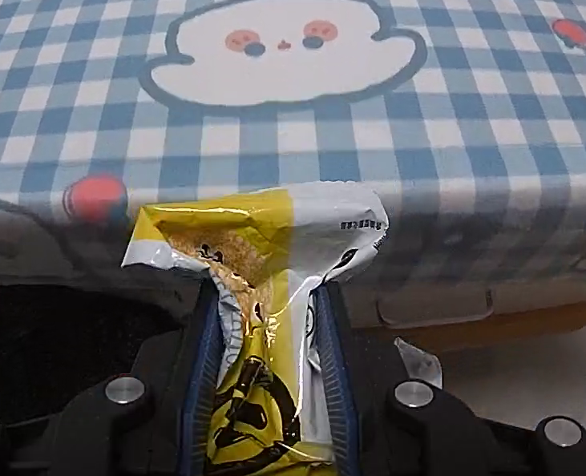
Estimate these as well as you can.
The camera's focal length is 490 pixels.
> Estimate the camera's range to the point at <126, 34>. No need to be exact.
Somewhere near 0.22 metres.
> ok so the point at <479, 352> and the point at <98, 254>, which one is further away from the camera in this shot
My answer is the point at <479, 352>.
> I want the depth gap: how far behind the point at <353, 473> is the point at <412, 201>? No need to be exact.
Roughly 0.11 metres.
> In this picture, how far from the camera is the point at <129, 408>? No need to be exact.
Depth: 0.07 metres.
> the depth at the point at <399, 7>? No need to be exact.
The point at <399, 7> sits about 0.22 metres away.
> Find the real distance, not the image one, between the point at <98, 254> and the point at <126, 34>. No need to be exact.
It comes to 0.11 metres.
